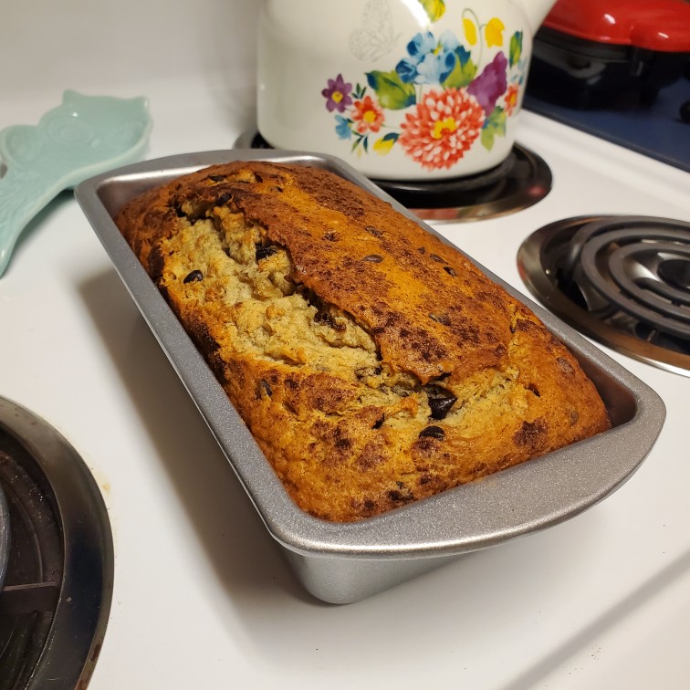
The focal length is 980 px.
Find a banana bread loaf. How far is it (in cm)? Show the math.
Pixel: (353, 337)
Edge pixels: (130, 202), (539, 454)
Apparent span = √((539 − 130)² + (454 − 202)²) = 480 px
True span ≈ 19.3 cm
Distance from the camera = focal length × true span ÷ apparent span = 980 × 19.3 ÷ 480 = 39.4 cm
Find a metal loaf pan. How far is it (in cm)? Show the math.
Pixel: (409, 524)
Edge pixels: (76, 191), (555, 524)
Apparent span = √((555 − 76)² + (524 − 191)²) = 583 px
True span ≈ 20.5 cm
Distance from the camera = focal length × true span ÷ apparent span = 980 × 20.5 ÷ 583 = 34.5 cm
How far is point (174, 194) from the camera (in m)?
0.479
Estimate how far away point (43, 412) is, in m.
0.432
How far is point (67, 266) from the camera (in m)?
0.535
